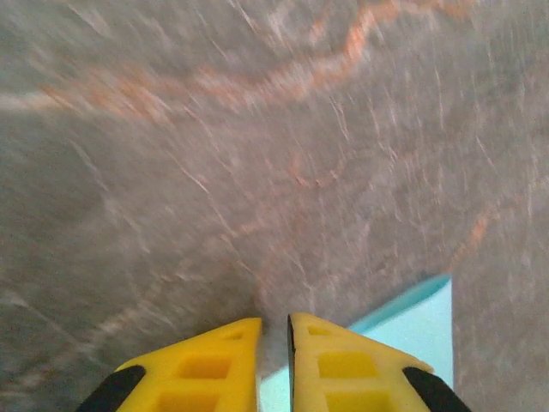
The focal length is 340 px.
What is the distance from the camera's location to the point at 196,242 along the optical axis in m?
0.083

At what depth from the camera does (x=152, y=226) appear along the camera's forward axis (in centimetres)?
7.7

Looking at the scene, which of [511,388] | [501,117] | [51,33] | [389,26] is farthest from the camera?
[511,388]

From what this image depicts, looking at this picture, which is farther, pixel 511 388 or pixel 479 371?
pixel 511 388

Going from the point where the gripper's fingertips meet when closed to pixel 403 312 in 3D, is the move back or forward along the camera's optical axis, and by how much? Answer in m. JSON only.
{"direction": "forward", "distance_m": 0.037}

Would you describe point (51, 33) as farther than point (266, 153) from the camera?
No

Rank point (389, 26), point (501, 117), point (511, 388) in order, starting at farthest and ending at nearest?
point (511, 388) → point (501, 117) → point (389, 26)

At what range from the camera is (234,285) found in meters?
0.091

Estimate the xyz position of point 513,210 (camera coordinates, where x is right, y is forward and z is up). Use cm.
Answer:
(13.4, 18.4, -0.2)

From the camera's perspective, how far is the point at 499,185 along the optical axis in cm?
17.2

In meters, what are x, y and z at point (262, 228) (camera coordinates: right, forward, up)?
(-0.002, 0.094, -0.006)

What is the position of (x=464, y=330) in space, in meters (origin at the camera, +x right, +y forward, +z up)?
(0.096, 0.165, -0.061)

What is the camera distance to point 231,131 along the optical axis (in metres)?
0.086

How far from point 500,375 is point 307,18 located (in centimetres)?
21.8

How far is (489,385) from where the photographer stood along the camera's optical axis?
186 millimetres

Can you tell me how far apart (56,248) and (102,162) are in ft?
0.064

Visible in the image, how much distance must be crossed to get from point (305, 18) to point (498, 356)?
0.206m

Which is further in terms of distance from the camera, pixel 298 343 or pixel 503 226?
pixel 503 226

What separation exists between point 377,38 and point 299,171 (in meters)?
0.056

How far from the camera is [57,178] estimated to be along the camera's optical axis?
0.217 feet

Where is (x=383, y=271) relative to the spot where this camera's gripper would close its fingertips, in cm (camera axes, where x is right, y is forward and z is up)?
(4.1, 3.2, 1.1)

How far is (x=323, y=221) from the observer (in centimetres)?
10.7

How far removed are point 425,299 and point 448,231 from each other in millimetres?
33

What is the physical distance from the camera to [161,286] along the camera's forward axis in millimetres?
80

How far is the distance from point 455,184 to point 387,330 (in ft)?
0.233

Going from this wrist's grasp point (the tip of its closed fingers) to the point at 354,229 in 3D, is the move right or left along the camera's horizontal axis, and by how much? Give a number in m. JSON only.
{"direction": "right", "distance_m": 0.027}

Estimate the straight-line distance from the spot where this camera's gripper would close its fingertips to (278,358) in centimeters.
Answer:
1.3
